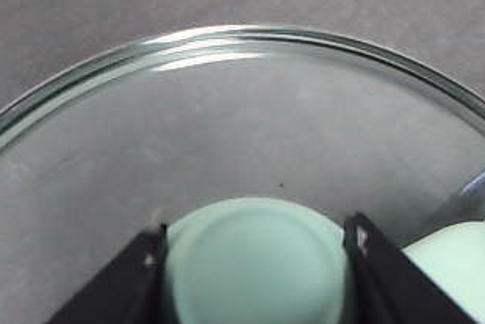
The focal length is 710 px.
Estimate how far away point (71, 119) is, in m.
0.17
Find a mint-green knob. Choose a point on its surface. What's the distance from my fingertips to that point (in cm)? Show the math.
Where the fingertips would meet: pixel (263, 241), depth ≈ 12.3 cm
Mint-green knob: pixel (257, 293), depth ≈ 10.3 cm
Forward = object depth − fingertip depth = 10.3 − 12.3 = -2.0 cm
Right of the fingertips ≈ -0.1 cm
Down from the fingertips ≈ 0.3 cm
Distance = √(forward² + right² + down²) = √((-2.0)² + (-0.1)² + 0.3²) = 2.0 cm
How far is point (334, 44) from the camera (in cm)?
17.8
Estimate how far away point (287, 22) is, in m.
0.50
